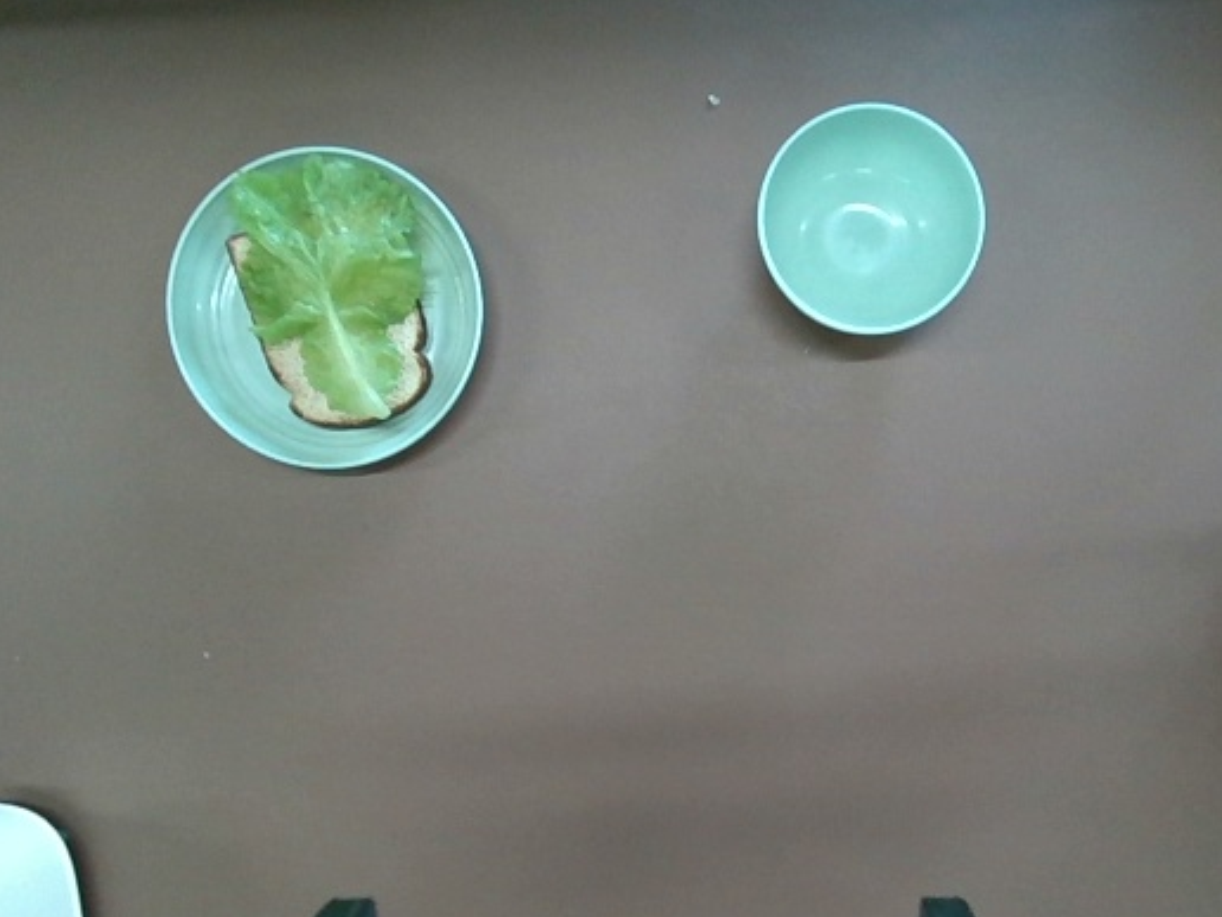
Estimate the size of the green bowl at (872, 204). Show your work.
True span: about 13.6 cm
Opposite edges: (871, 103), (871, 332)
Span in pixels = 332 - 103 = 229 px
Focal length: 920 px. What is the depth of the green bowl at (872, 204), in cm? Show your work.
Depth = focal length * true span / span in pixels = 920 * 13.6 / 229 = 54.6 cm
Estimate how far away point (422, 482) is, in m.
0.606
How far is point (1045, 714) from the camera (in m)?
0.613
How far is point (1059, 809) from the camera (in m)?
0.618
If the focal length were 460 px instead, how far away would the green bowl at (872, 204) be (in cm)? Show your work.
Depth = focal length * true span / span in pixels = 460 * 13.6 / 229 = 27.3 cm
